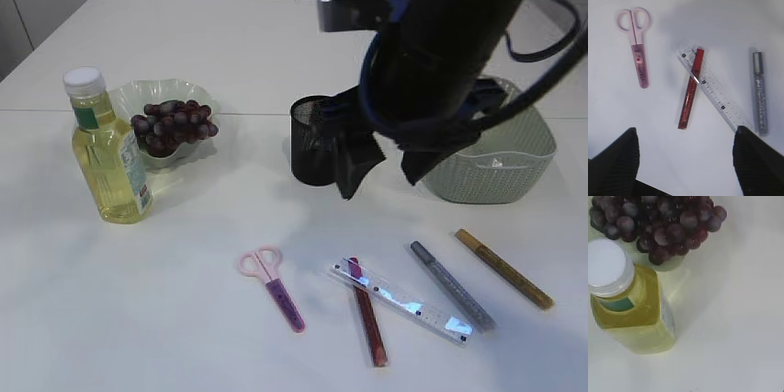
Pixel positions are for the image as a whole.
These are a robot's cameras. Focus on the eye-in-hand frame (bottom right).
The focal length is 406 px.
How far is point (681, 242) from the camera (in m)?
0.437
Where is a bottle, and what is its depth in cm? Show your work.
Pixel: (628, 299)
Edges: (592, 311), (658, 283)
Size in pixels = √((658 - 592)² + (311 - 283)²) = 72 px
Real size ≈ 6.3 cm
Distance = focal length · real size / size in pixels = 406 · 6.3 / 72 = 35.5 cm
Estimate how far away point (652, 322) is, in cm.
37.0
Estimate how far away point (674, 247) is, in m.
0.442
